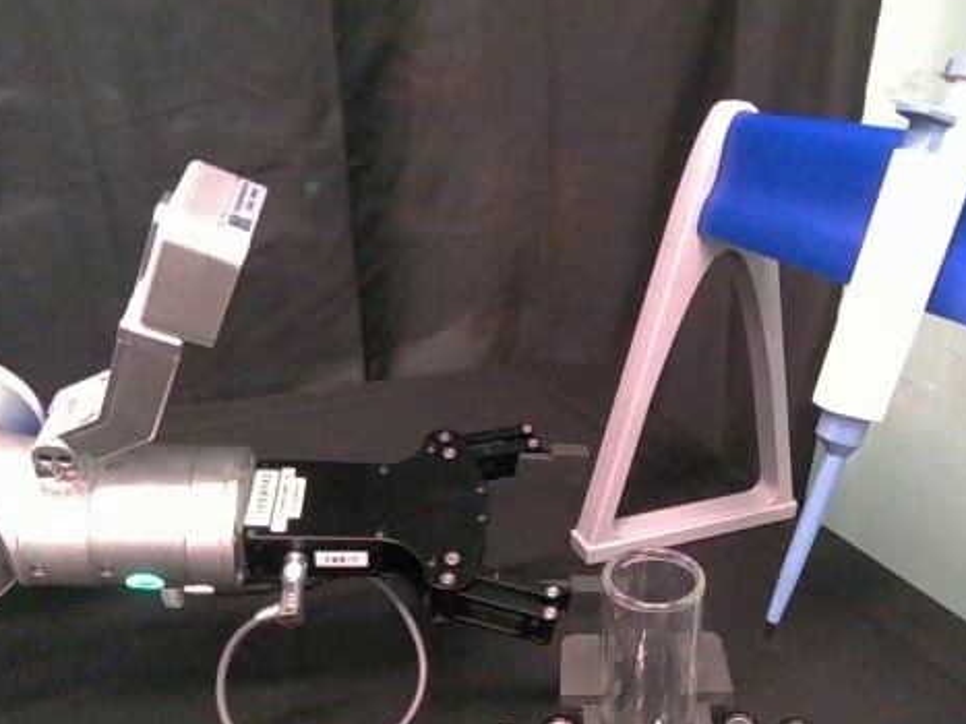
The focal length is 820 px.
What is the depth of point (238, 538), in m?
0.32
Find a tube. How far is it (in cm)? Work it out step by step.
Position in the image: (652, 584)
Edge pixels: (605, 686), (696, 686)
Apparent span = 696 - 605 = 91 px
Actual span ≈ 1.6 cm
Depth = focal length · actual span / apparent span = 820 · 1.6 / 91 = 14.4 cm
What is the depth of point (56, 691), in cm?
38.8
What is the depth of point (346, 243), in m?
0.70
